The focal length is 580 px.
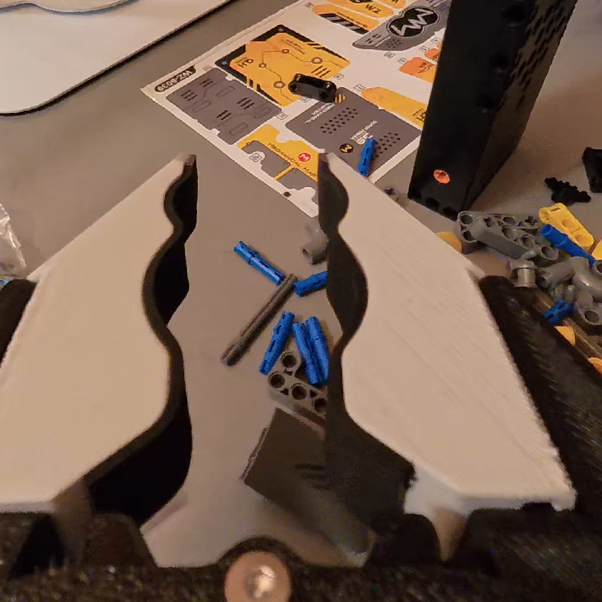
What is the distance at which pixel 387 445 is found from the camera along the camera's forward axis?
0.072 metres

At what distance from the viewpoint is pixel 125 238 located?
0.100m

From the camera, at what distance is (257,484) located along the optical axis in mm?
172

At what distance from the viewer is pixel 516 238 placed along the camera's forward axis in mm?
219

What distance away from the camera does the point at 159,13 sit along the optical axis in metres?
0.314

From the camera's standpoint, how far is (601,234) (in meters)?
0.235

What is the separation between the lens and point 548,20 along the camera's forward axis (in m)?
0.177

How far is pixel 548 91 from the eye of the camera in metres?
0.280

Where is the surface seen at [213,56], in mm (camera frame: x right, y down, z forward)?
(-49, -137, 297)

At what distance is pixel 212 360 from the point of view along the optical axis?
20.6 centimetres
